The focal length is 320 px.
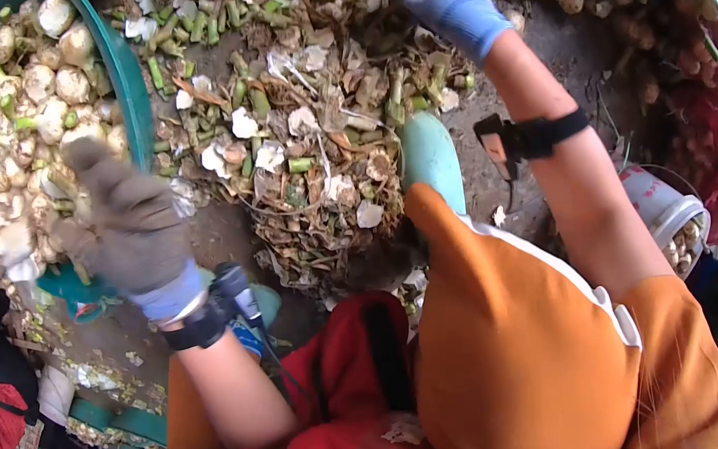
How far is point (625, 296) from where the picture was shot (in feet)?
0.516

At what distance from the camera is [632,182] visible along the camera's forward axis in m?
0.396

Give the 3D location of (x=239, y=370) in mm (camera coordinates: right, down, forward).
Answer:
(-113, 143, 270)

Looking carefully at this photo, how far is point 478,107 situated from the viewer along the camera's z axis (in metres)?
0.439

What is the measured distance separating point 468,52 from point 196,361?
15.65 inches

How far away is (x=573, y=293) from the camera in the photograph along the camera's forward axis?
0.503 ft

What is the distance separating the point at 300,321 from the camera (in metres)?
0.651

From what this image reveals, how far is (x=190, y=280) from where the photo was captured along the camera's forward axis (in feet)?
0.842

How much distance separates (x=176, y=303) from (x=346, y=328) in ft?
0.760

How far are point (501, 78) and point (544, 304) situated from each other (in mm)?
204

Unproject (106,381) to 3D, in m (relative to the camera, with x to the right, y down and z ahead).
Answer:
(-0.953, 0.633, 0.821)

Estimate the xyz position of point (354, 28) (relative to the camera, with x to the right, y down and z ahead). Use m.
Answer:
(-0.006, -0.247, 0.349)

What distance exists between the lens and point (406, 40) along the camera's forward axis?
36.4 cm

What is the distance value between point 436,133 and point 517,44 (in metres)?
0.199

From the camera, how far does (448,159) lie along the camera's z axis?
446 mm

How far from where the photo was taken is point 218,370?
0.866ft
